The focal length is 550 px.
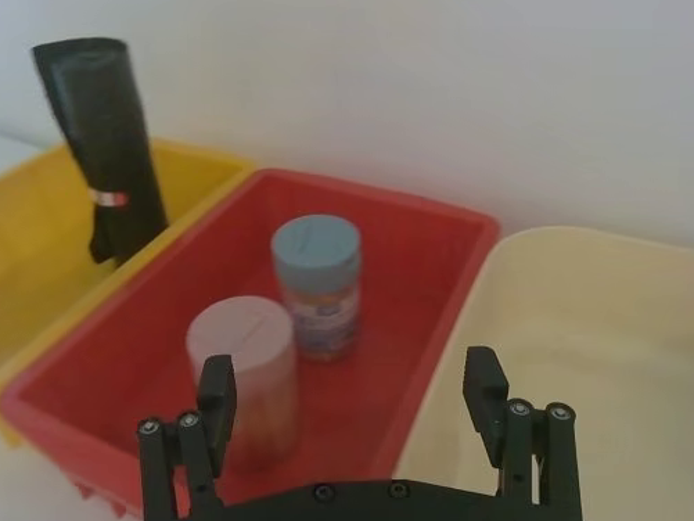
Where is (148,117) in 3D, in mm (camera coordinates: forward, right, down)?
(482, -178, -129)

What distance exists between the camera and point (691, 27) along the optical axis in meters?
0.268

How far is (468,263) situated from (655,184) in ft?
0.402

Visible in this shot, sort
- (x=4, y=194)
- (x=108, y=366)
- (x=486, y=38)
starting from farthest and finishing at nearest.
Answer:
1. (x=4, y=194)
2. (x=486, y=38)
3. (x=108, y=366)

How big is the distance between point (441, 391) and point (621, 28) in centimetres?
20.7

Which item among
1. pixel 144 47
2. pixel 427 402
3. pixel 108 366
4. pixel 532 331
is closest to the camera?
pixel 427 402

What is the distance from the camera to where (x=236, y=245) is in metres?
0.373

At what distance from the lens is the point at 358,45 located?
358 millimetres

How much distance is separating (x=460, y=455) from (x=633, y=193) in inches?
7.36

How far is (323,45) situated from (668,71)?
20.6 cm

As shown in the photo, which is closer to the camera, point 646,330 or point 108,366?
point 108,366

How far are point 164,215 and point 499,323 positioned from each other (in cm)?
24.4

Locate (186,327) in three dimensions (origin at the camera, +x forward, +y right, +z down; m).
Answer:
(0.343, -0.102, 0.043)

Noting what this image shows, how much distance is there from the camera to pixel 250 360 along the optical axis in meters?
0.234

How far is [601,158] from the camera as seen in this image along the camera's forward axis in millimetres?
328

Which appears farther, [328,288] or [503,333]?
[503,333]

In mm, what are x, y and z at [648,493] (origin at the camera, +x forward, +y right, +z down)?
(276, 152, 118)

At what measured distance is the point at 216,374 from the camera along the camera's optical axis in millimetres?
165

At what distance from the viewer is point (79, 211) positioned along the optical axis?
17.67 inches

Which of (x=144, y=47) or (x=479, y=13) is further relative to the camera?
(x=144, y=47)

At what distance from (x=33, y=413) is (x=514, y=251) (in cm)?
26.1

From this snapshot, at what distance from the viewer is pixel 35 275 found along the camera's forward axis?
1.342 feet

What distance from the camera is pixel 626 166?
324 mm
